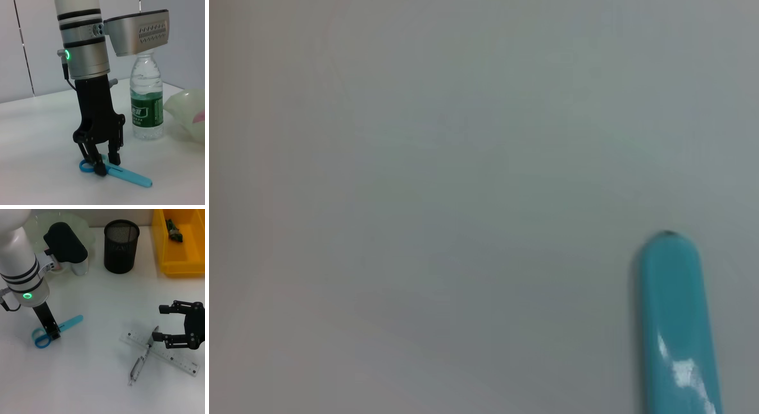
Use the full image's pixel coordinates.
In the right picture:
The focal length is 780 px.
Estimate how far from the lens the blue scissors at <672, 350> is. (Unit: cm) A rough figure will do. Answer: The blue scissors at <672, 350> sits about 18 cm away.
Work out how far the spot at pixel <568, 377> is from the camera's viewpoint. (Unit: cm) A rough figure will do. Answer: Estimated at 19 cm.
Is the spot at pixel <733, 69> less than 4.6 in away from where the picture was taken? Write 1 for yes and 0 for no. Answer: 0
